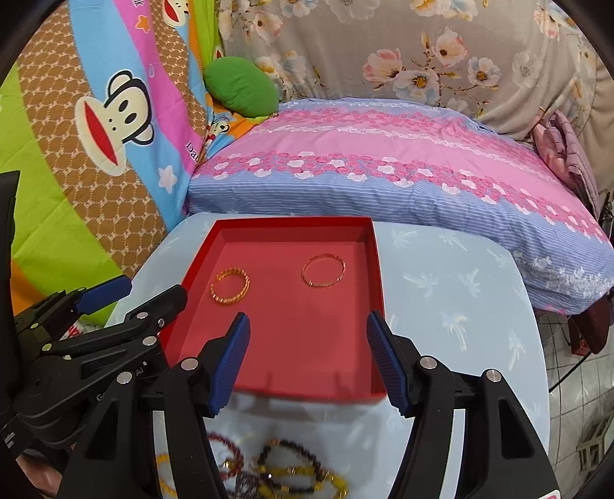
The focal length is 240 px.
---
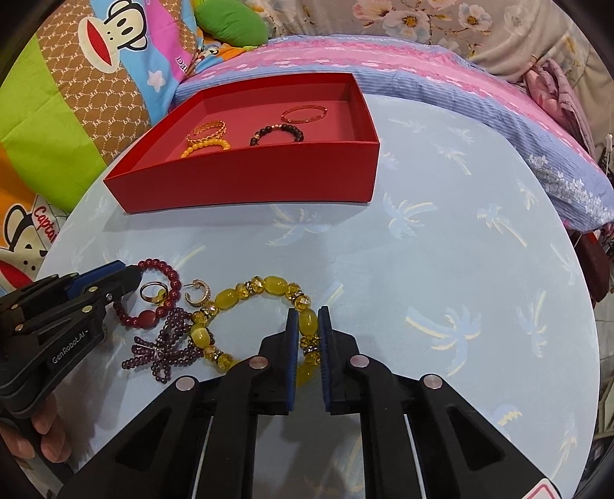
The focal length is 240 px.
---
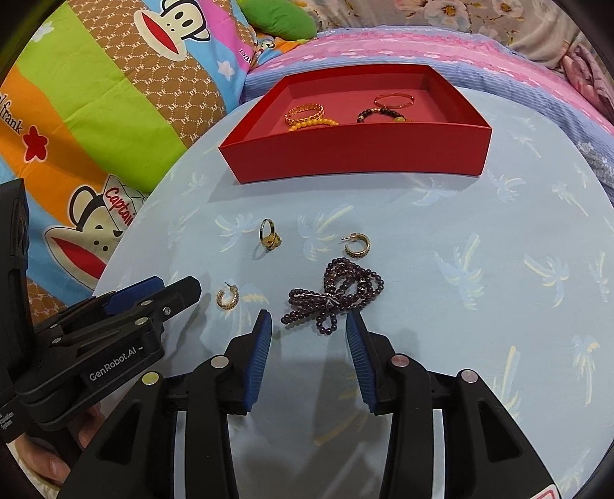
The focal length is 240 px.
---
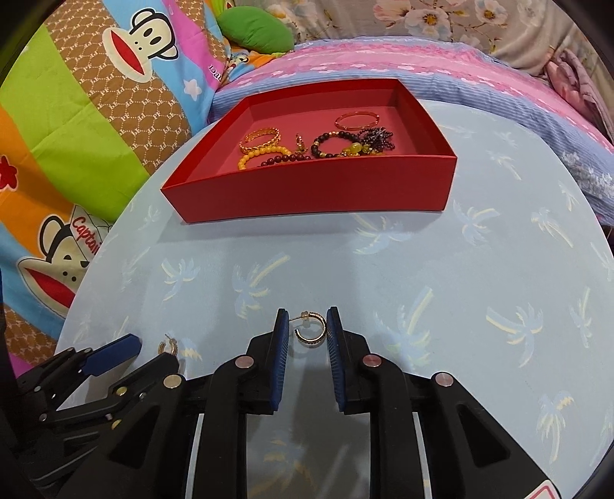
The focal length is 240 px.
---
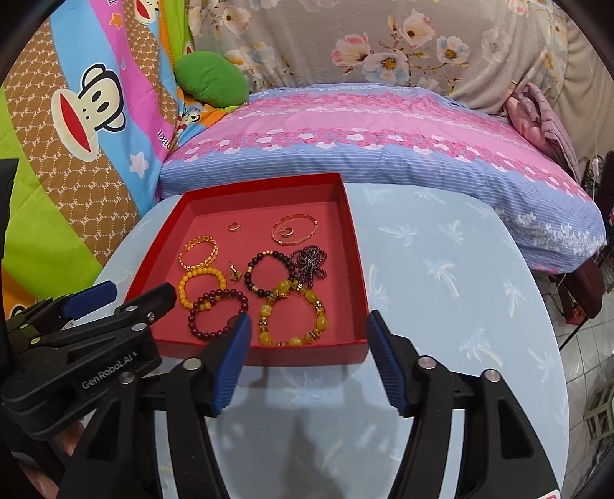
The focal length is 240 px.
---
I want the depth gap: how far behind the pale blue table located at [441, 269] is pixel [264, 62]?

57.7 cm.

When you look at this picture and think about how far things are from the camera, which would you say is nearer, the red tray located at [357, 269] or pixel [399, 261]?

The red tray located at [357, 269].

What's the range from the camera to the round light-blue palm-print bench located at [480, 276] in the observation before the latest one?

12.9 cm.

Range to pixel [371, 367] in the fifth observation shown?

18.5 cm.

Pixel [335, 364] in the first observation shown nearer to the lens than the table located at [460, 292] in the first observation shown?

Yes.

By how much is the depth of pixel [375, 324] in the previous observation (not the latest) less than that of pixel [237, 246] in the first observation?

25.2 cm.

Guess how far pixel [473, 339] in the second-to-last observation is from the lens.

10.9 cm.

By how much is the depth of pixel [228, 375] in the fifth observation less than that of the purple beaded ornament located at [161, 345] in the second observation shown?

3.9 cm.

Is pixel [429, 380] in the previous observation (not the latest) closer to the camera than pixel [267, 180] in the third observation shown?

Yes.

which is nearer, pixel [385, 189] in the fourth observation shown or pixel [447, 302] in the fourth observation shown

Pixel [447, 302] in the fourth observation shown.

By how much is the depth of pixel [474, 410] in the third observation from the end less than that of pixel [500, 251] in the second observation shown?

9.2 cm.

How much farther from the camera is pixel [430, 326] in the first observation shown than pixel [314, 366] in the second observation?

13.9 cm.

